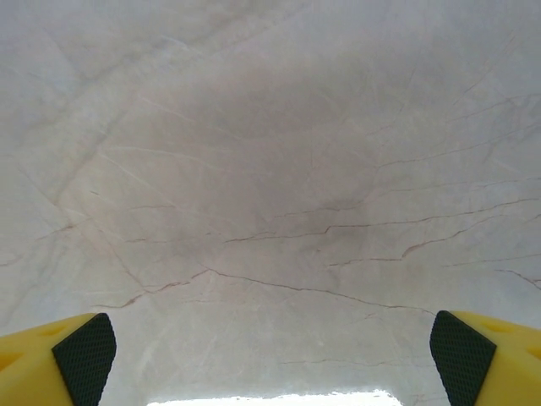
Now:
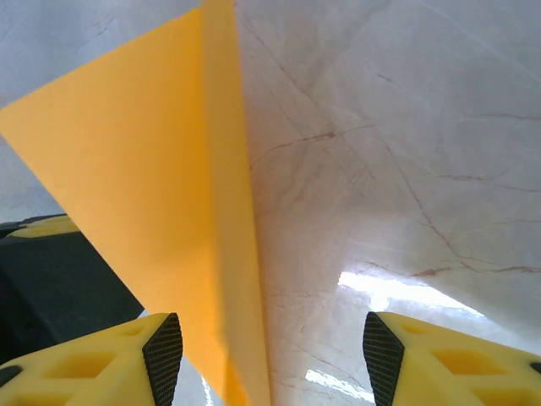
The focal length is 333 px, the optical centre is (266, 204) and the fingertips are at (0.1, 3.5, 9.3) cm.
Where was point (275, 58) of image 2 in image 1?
[37, 186]
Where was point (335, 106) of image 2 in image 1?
[71, 210]
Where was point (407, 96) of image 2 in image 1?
[105, 201]
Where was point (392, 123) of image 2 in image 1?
[100, 216]
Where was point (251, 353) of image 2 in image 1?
out of view
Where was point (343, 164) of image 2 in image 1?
[78, 244]
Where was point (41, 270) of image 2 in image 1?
out of view
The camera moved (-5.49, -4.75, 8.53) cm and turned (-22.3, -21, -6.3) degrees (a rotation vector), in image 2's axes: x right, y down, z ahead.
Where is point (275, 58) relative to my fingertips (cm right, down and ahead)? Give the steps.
In image 1: (37, 186)
Lens distortion: small
Without the rotation = (37, 186) rotated by (22.3, 21, 6.3) degrees = (182, 41)
Parallax in x = 182 - 275 = -93 px
Pixels from centre = 182 - 266 = -84 px
Depth = (focal length * move right - pixels from centre * move ahead) / parallax = (333 * (-5.49) - (-84) * 8.53) / (-93) = (-1828.17 - (-716.52)) / (-93) = -1111.65 / (-93) = 12.0 cm
Right of the camera = (x - centre x) * depth / focal length = (275 - 266) * 12.0 / 333 = 0.3 cm
Down from the camera = (y - centre y) * depth / focal length = (58 - 204) * 12.0 / 333 = -5.3 cm
Offset = (right, down, depth) - fingertips = (0.3, -5.3, 12.0) - (0.1, 3.5, 9.3) = (0.2, -8.8, 2.7) cm
If I closed now, would that point be between the fingertips? no
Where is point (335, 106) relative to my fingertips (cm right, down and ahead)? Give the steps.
In image 1: (71, 210)
Lens distortion: small
Without the rotation = (71, 210) rotated by (22.3, 21, 6.3) degrees = (211, 67)
Parallax in x = 211 - 335 = -124 px
Pixels from centre = 211 - 266 = -55 px
Depth = (focal length * move right - pixels from centre * move ahead) / parallax = (333 * (-5.49) - (-55) * 8.53) / (-124) = (-1828.17 - (-469.15)) / (-124) = -1359.02 / (-124) = 11.0 cm
Right of the camera = (x - centre x) * depth / focal length = (335 - 266) * 11.0 / 333 = 2.3 cm
Down from the camera = (y - centre y) * depth / focal length = (106 - 204) * 11.0 / 333 = -3.2 cm
Offset = (right, down, depth) - fingertips = (2.3, -3.2, 11.0) - (0.1, 3.5, 9.3) = (2.2, -6.7, 1.7) cm
If I closed now, would that point be between the fingertips? no
